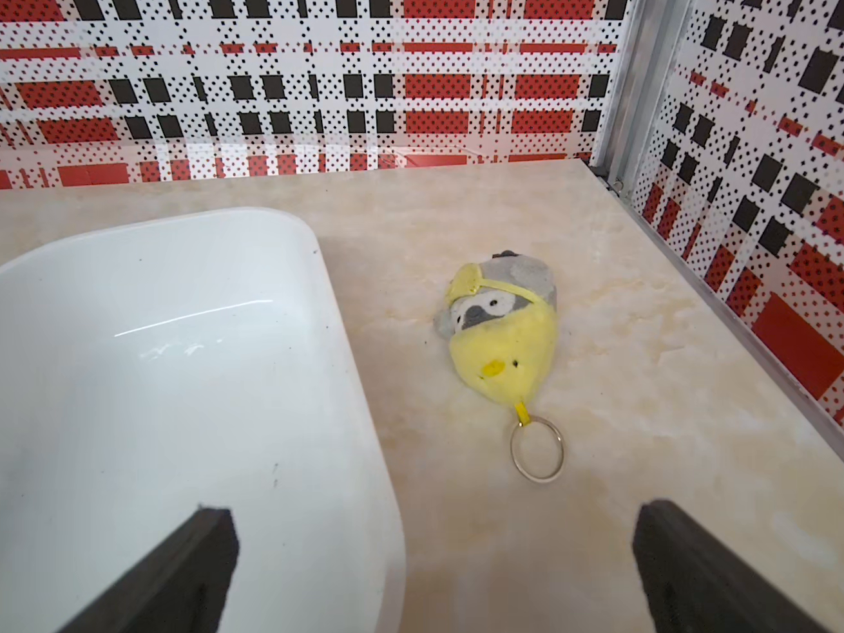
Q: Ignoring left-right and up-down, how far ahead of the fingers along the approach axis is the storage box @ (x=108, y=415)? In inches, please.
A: 4.7 in
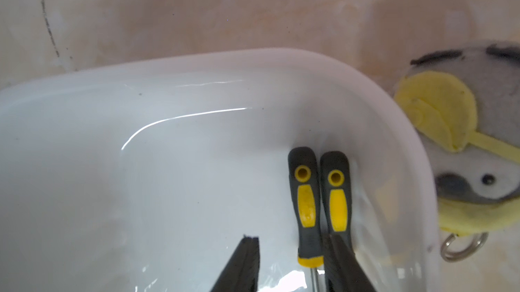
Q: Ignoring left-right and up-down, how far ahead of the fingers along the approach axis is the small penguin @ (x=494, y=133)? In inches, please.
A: 0.3 in
